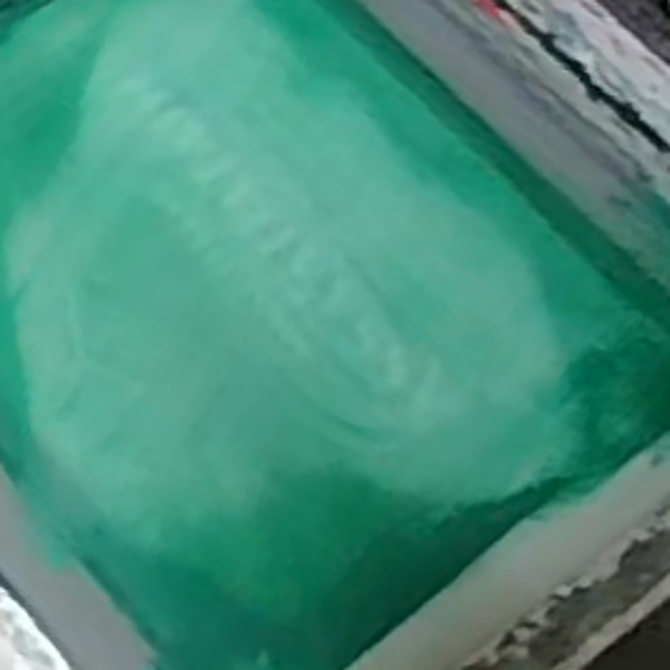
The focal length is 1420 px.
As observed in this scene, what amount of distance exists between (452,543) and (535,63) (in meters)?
0.205

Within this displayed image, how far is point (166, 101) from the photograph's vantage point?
1.939 ft

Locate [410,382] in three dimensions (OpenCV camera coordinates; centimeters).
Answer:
(2.8, 1.8, 54.9)

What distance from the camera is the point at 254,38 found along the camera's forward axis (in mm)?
611

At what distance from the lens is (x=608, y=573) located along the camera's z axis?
0.483 metres

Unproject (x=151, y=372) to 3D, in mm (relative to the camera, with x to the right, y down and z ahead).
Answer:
(-70, 14, 538)

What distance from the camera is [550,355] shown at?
22.09 inches

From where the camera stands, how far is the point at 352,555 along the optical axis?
514 millimetres

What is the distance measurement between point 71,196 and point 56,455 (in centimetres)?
11.0

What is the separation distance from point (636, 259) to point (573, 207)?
3.3 cm

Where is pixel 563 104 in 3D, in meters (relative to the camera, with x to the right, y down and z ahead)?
(0.092, -0.094, 0.599)

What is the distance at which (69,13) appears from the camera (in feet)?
1.982

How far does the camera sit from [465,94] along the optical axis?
0.623m

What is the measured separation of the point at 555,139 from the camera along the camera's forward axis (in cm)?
60.3

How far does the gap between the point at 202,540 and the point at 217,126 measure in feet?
0.583

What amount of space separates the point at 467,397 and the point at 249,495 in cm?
9.2

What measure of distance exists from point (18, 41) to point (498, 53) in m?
0.200

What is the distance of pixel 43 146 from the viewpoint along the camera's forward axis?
1.871 feet
